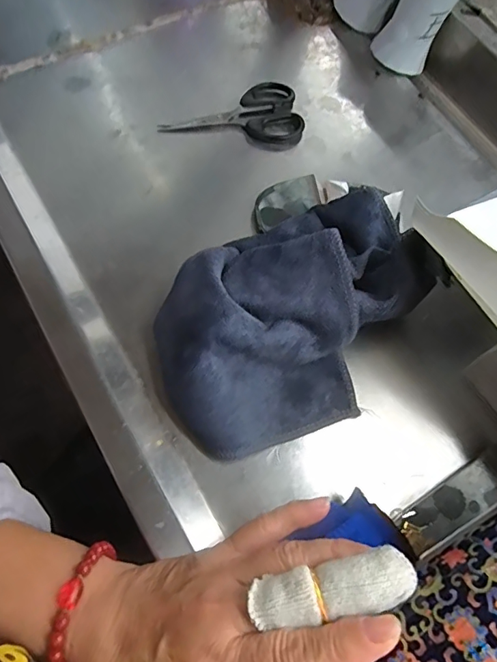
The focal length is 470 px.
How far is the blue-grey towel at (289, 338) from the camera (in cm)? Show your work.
Edge pixels: (164, 387), (437, 275)
Actual span ≈ 20.8 cm
Span in pixels = √((437 − 164)² + (387 − 275)²) = 295 px
Depth = focal length × actual span / span in pixels = 470 × 20.8 / 295 = 33.1 cm
